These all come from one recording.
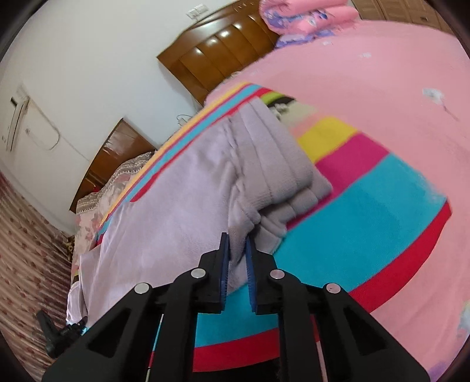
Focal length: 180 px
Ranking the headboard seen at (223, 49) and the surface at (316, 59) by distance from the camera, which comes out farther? the headboard seen at (223, 49)
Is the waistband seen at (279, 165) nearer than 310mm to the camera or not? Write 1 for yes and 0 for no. 1
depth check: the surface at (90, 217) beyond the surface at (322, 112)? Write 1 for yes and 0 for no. 1
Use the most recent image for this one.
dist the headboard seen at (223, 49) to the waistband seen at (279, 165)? 1482mm
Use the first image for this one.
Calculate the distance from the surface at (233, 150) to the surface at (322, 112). 117mm
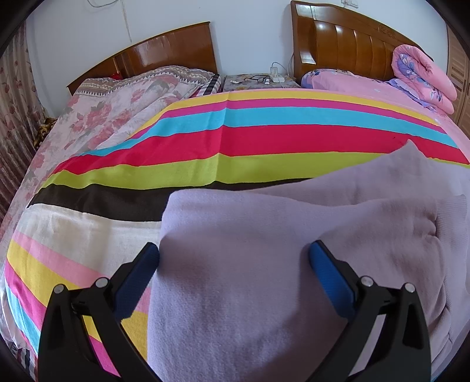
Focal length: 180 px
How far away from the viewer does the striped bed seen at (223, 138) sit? 232mm
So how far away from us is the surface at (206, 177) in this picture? 189mm
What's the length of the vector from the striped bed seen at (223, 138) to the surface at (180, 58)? 1338mm
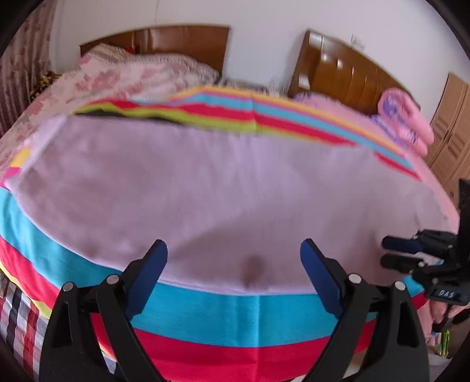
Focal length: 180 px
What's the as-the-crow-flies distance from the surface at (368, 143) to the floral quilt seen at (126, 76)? 1374mm
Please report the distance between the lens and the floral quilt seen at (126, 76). 879mm
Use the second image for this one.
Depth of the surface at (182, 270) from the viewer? 102mm
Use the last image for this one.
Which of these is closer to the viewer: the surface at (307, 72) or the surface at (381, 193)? the surface at (381, 193)
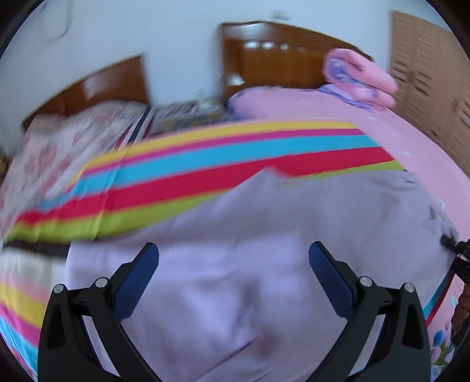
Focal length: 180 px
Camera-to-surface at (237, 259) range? 187mm
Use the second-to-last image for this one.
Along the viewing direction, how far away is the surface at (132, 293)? 64mm
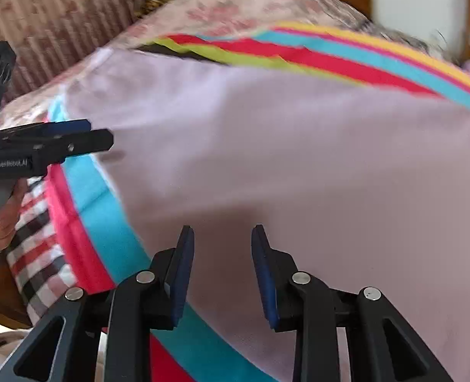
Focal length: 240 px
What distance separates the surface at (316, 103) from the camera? 187mm
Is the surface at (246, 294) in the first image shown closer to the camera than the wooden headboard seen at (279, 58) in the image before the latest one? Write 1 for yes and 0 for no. 1
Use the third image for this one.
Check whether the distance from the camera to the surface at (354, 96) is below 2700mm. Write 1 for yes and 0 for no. 1
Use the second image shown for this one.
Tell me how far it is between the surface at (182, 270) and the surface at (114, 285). 45mm
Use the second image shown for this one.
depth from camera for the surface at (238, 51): 1074mm
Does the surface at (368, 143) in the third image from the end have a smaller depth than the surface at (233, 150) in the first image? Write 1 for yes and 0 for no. 0
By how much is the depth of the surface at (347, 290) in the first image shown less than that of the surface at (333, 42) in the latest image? 234mm
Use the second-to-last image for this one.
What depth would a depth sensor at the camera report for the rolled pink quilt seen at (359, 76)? 886mm
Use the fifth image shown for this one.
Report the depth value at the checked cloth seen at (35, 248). 413mm
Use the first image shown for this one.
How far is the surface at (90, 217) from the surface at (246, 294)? 2028mm
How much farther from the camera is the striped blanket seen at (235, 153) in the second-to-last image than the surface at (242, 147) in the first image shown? 173mm
